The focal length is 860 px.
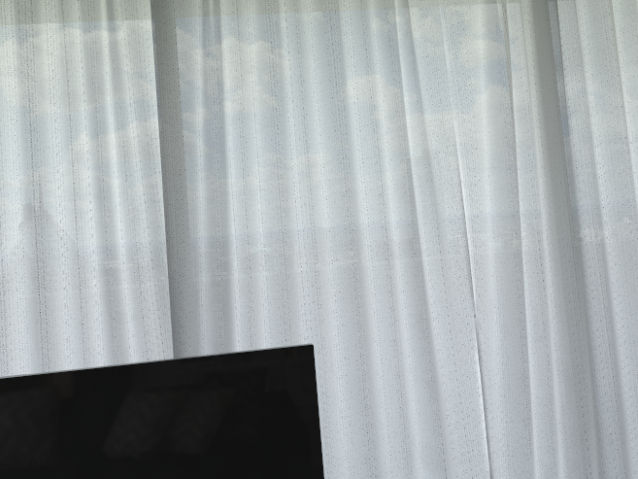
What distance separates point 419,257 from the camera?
317 cm

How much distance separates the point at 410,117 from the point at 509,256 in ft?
2.10

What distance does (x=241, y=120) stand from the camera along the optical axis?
122 inches

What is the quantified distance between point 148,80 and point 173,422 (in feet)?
5.36

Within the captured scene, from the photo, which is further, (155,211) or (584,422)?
(584,422)

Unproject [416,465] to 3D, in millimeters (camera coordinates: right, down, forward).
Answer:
(350, 808, 3232)

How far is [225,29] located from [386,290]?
1.13 m

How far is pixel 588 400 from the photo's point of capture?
3.29 metres

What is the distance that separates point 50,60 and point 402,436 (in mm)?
1860

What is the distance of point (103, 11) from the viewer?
3063 mm

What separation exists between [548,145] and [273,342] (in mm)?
1291

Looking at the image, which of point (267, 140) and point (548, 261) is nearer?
point (267, 140)

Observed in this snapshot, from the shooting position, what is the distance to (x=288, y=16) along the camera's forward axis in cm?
314

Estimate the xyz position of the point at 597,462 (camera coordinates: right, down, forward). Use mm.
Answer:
(1042, 826, 3350)

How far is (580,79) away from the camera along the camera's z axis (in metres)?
3.30

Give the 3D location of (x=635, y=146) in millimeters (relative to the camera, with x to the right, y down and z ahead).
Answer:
(1257, -369, 3389)

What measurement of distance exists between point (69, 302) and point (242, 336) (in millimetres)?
621

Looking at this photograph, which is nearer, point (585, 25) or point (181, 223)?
point (181, 223)

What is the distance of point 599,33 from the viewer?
3302 mm

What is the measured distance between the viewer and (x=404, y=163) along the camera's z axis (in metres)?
3.16

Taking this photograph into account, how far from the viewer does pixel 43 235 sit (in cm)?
299
